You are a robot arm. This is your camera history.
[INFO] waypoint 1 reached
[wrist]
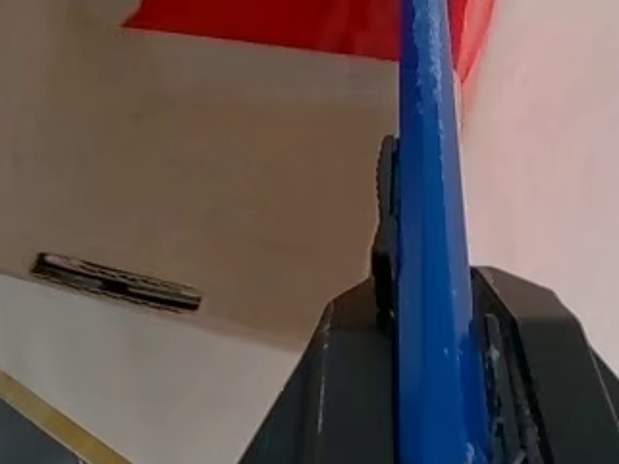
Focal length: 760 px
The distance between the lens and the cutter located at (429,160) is 78 millimetres.
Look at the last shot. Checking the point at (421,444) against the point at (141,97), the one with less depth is the point at (421,444).
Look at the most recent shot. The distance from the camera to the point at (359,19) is 128 millimetres.
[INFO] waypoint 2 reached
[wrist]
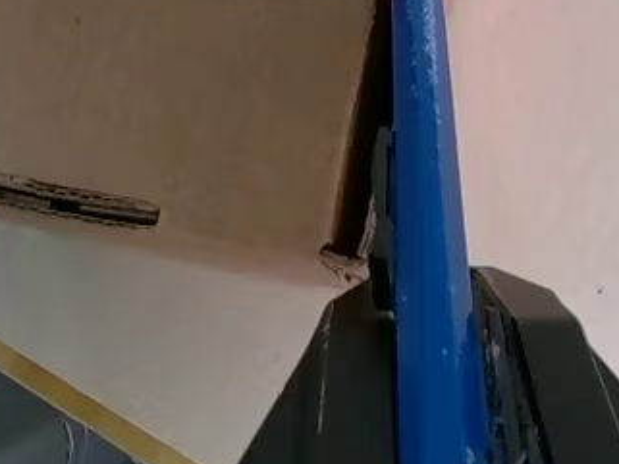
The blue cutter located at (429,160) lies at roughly 78 millimetres from the camera.
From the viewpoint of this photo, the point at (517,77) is 173 millimetres away.
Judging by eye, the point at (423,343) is 66 millimetres from the camera.
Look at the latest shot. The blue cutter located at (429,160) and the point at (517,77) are 106 millimetres apart.
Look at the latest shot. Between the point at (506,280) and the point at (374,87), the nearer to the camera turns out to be the point at (506,280).
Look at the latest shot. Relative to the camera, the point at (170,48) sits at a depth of 110 millimetres.
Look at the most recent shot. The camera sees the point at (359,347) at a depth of 73 millimetres.
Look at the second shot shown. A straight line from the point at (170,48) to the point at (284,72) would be 18 millimetres long.
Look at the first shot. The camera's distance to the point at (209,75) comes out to 134 millimetres.
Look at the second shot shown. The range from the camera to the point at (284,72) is 103 millimetres.
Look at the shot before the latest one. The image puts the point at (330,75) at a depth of 127 millimetres.
